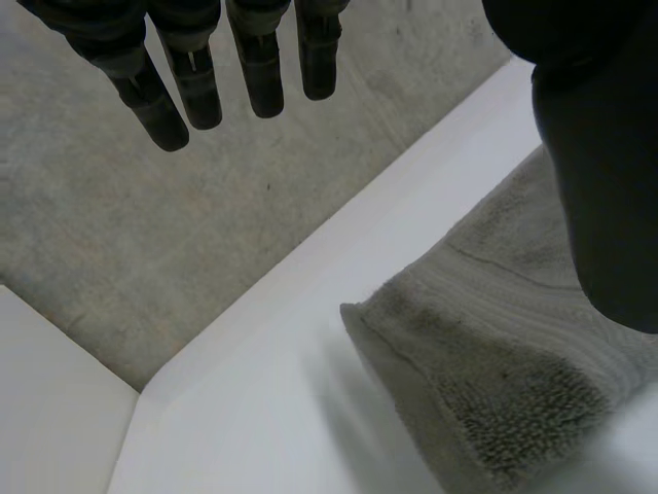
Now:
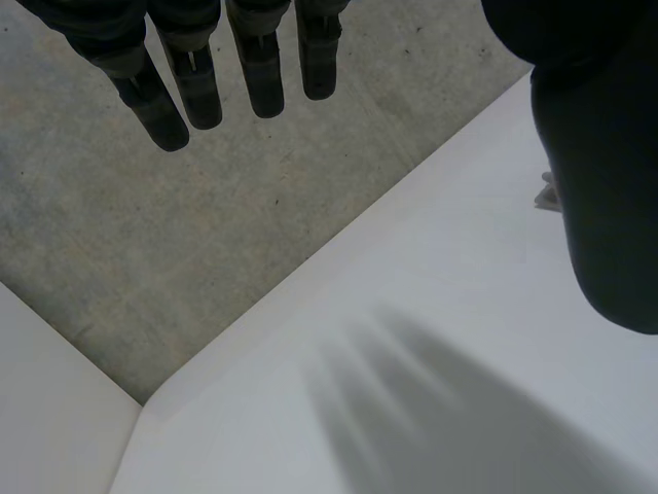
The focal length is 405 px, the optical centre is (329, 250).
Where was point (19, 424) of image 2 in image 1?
out of view
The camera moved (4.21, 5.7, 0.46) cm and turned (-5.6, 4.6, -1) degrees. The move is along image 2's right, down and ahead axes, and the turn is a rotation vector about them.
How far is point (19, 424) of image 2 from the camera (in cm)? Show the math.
Match in image 1: out of view, so can't triangulate
Depth ≈ 39.1 cm
